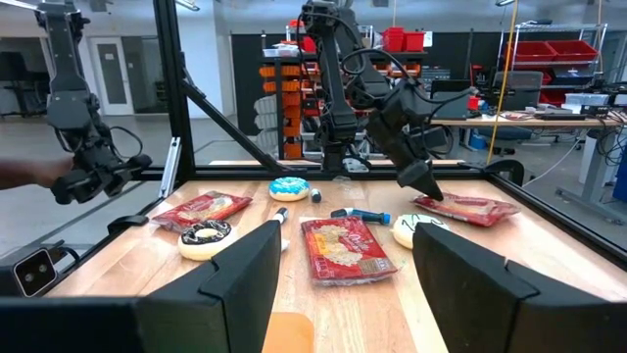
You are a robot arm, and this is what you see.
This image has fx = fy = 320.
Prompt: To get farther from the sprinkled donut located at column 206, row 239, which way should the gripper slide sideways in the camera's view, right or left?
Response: right

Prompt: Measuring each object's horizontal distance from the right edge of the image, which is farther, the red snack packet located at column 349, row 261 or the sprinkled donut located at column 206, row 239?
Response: the sprinkled donut

